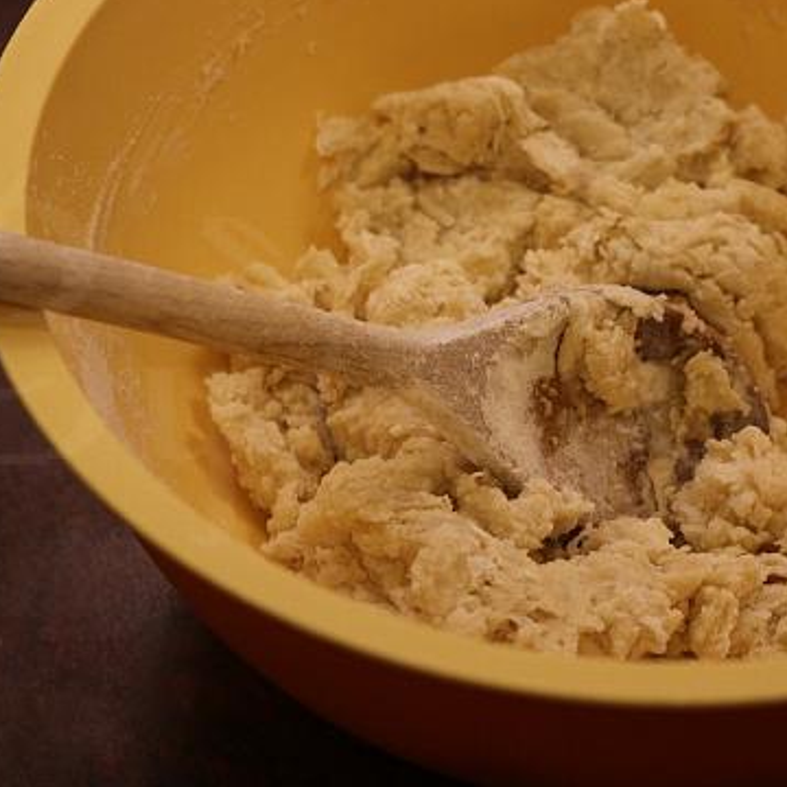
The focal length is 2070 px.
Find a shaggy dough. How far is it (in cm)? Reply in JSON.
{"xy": [523, 230], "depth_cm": 55.6}
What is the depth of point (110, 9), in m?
0.497
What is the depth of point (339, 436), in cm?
51.5
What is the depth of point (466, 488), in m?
0.498
